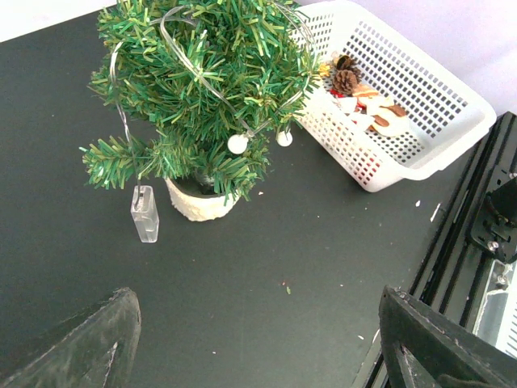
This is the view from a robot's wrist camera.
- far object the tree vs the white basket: The white basket.
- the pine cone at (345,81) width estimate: 4.4 cm.
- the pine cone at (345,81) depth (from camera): 57.7 cm.
